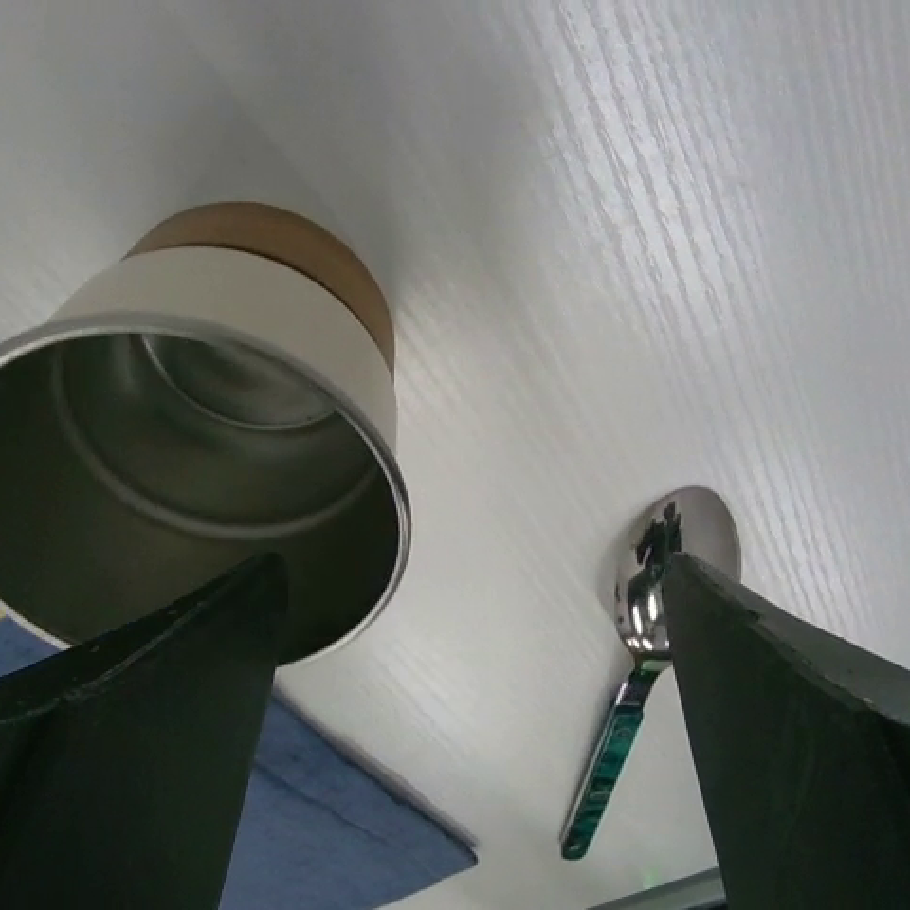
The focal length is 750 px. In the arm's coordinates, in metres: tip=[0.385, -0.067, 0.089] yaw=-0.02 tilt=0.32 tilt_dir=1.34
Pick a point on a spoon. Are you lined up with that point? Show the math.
Spoon: pixel (691, 522)
Going straight down, the gripper lands at: (458, 399)
Gap right in the picture ≈ 0.075 m
Gap up in the picture ≈ -0.047 m
Picture right, in the arm's axes = (cos(yaw), sin(yaw)) = (cos(-0.02), sin(-0.02)) = (1.000, -0.020)
Picture up, in the arm's axes = (-sin(yaw), cos(yaw)) = (0.020, 1.000)
Move = gap right · picture right + gap up · picture up = 0.075 · (1.000, -0.020) + (-0.047) · (0.020, 1.000) = (0.074, -0.049) m
Goal = tip + move = (0.385, -0.067) + (0.074, -0.049) = (0.459, -0.116) m
Length of the move = √(0.074² + (-0.049)²) = 0.089 m
Lined up (within 0.02 m)? 0.089 ≥ 0.02, so no
